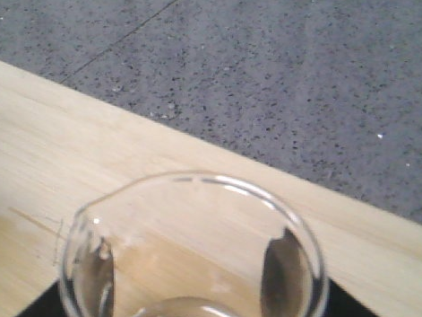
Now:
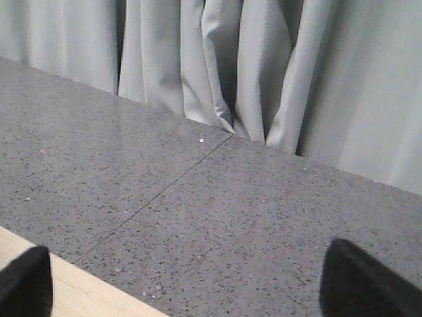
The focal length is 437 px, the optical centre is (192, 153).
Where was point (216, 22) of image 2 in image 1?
out of view
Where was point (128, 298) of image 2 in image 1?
[124, 114]
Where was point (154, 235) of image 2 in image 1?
[165, 49]
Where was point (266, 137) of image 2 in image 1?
out of view
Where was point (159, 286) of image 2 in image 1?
[171, 105]
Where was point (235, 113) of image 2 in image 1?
out of view
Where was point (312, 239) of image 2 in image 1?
[385, 38]
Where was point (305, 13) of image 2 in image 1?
out of view
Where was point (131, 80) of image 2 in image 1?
out of view
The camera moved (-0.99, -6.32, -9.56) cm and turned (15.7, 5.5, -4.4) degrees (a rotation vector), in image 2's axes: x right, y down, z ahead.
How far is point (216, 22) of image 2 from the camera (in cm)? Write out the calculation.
In image 1: out of view, so can't triangulate
Estimated depth ≈ 52.0 cm
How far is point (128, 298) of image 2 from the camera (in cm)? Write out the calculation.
In image 1: (124, 114)
Lens distortion: small
With the camera's turn undone = (124, 114) rotated by (-15.7, -5.5, 4.4) degrees = (78, 228)
Parallax in y = 228 - 298 = -70 px
Pixels from centre = 228 - 153 = 75 px
Depth = (focal length * move down - pixels from centre * move ahead) / parallax = (437 * (-6.32) - 75 * (-9.56)) / (-70) = (-2761.84 - (-717)) / (-70) = -2044.84 / (-70) = 29.2 cm
